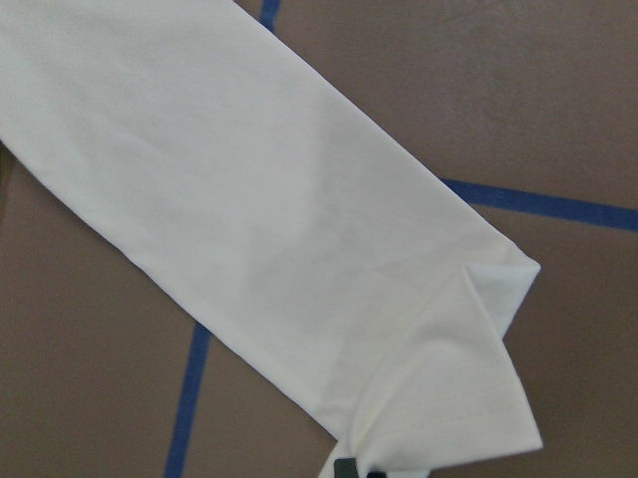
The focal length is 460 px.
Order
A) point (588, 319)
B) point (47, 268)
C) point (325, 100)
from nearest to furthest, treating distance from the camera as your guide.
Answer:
point (588, 319) → point (325, 100) → point (47, 268)

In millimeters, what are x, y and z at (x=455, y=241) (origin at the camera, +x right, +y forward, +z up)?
(66, 225, -2)

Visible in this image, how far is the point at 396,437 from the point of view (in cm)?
16.9

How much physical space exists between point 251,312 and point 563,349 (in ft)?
0.499

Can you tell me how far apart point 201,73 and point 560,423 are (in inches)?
10.04

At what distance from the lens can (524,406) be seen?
0.554 ft

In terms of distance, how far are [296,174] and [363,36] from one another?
0.081 metres

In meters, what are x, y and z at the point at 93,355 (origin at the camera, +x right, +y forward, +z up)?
(-0.126, 0.255, -0.065)

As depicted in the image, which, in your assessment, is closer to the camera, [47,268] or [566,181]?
[566,181]

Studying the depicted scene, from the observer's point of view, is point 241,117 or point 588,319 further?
point 241,117

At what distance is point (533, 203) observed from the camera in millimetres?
222

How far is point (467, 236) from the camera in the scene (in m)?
0.224

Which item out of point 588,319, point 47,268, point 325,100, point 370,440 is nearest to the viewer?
point 370,440

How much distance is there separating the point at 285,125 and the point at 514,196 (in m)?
0.122

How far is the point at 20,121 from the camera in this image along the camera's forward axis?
27.4 cm

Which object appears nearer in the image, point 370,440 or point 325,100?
point 370,440

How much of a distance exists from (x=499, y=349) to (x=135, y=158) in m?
0.211

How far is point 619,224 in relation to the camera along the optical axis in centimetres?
21.5

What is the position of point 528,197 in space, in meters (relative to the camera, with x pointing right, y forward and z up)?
(0.101, 0.222, 0.019)

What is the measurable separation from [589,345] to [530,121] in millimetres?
109

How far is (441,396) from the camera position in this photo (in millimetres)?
173

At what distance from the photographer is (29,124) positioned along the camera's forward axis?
0.272 metres

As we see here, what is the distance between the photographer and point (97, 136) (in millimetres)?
264
